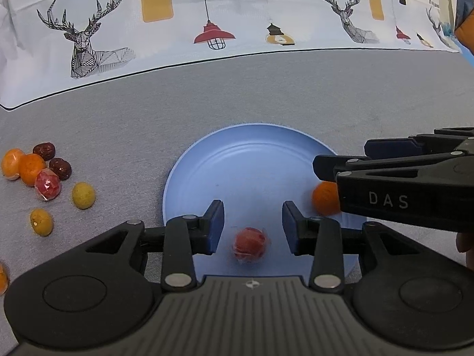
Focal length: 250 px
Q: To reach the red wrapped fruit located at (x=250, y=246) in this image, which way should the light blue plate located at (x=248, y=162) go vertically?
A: down
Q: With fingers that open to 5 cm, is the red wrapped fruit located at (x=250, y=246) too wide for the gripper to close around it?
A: no
